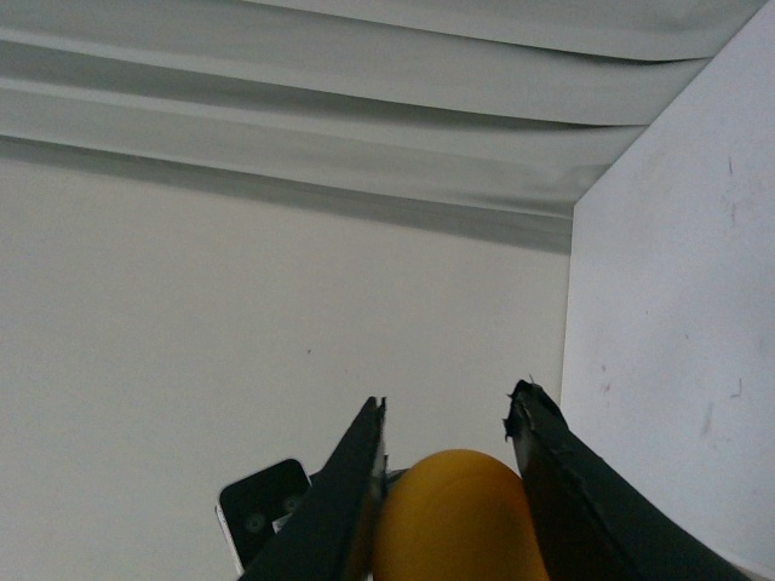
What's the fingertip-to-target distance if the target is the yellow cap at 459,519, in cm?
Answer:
2.4 centimeters
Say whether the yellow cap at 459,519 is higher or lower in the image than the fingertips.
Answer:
lower
